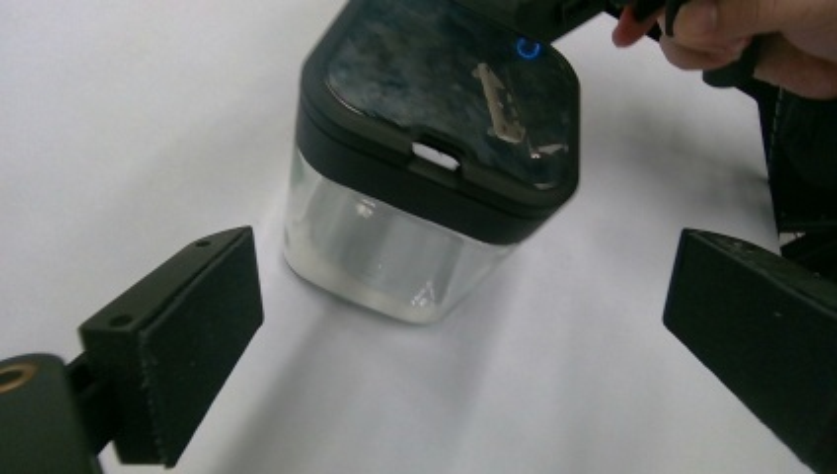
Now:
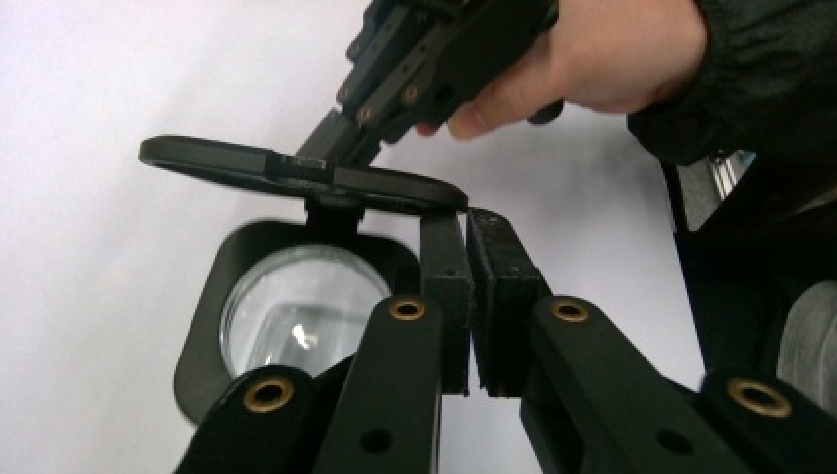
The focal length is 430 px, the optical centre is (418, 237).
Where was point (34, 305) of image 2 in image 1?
[135, 76]
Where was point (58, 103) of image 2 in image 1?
out of view
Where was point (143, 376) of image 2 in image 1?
[218, 177]
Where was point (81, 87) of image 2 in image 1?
out of view
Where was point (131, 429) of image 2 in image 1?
[189, 220]
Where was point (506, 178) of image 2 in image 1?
[622, 159]
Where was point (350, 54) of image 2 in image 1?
out of view
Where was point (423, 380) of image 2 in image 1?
on the gripper
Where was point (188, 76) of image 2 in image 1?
out of view
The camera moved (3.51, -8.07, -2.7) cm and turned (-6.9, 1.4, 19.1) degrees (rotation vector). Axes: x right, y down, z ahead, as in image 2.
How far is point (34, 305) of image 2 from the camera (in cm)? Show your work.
In image 1: (135, 76)
Lens distortion: small
Corrected for the turn = (135, 76) rotated by (6.9, -1.4, -19.1) degrees = (59, 123)
Disparity in y = 123 - 305 = -182 px
Pixels from centre = 123 - 237 = -114 px
Depth = (focal length * move down - pixels from centre * move ahead) / disparity = (430 * (-8.07) - (-114) * (-2.7)) / (-182) = (-3470.1 - 307.8) / (-182) = -3777.9 / (-182) = 20.8 cm
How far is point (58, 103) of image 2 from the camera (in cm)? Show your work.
In image 1: out of view, so can't triangulate
Estimated depth ~ 26.7 cm
